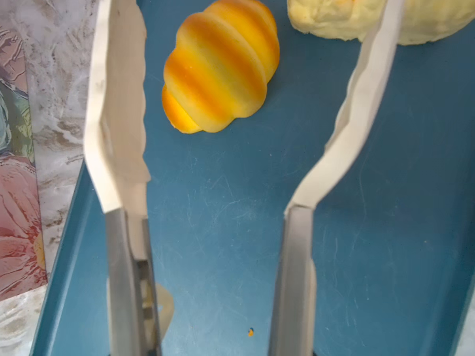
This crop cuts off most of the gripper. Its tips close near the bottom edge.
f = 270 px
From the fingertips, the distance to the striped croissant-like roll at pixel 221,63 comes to 134 mm.
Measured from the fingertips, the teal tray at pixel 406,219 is 150 mm away.
